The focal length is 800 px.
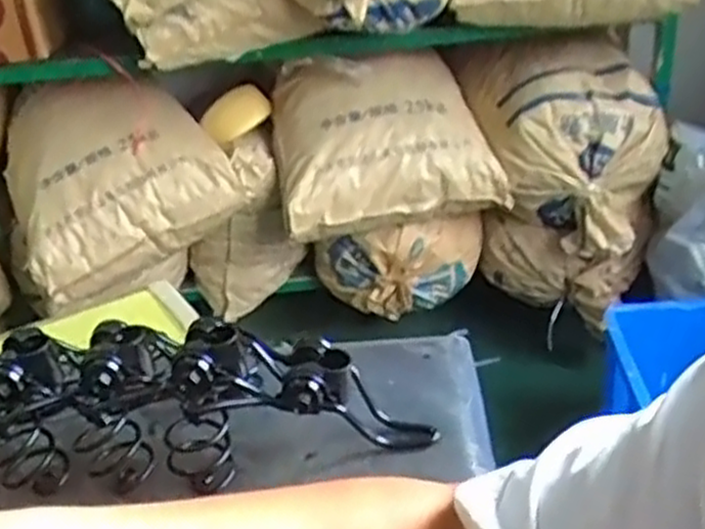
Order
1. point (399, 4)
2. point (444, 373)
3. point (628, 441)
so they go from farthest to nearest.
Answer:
point (399, 4) > point (444, 373) > point (628, 441)

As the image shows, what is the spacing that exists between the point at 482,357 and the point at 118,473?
4.538 ft

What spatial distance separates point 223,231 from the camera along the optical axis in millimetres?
1697

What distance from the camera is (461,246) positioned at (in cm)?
164.2

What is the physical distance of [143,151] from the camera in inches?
62.45

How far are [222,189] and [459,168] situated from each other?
1.539ft

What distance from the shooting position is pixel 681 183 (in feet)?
5.151

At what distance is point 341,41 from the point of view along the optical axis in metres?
1.564

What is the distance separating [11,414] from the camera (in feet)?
1.761

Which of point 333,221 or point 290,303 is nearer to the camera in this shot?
point 333,221

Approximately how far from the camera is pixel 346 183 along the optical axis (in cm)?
160.6

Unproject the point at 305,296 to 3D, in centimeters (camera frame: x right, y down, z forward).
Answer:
(-10.5, 7.1, 179.4)

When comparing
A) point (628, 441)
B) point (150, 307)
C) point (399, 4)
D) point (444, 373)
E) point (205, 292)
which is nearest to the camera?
point (628, 441)

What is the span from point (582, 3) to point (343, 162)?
55.6cm

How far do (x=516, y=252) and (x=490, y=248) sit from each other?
5.3 centimetres

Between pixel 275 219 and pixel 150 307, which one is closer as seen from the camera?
pixel 150 307

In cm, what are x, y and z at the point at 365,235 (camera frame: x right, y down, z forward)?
(2.7, -5.8, 161.7)

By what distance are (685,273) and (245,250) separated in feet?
2.916

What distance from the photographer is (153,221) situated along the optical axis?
5.136 feet

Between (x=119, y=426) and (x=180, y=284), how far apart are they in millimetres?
1277

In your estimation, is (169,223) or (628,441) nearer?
(628,441)

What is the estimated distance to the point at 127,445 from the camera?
565 mm

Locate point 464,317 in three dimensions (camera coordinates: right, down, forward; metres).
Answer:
(0.255, 0.121, 1.837)
